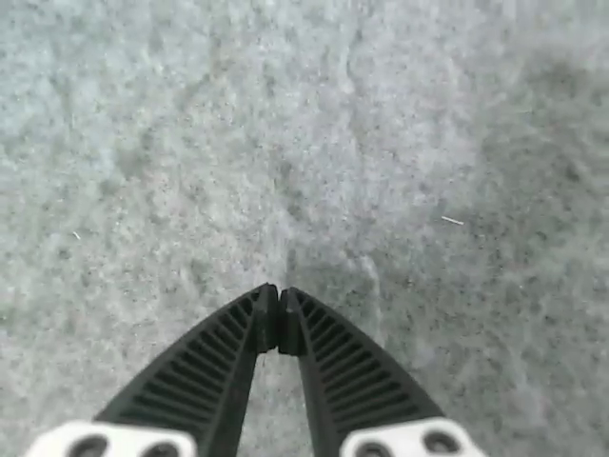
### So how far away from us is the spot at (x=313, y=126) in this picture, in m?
~0.144 m.

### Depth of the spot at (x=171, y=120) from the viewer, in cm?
~14.7 cm.

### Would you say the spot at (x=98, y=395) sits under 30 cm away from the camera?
Yep.

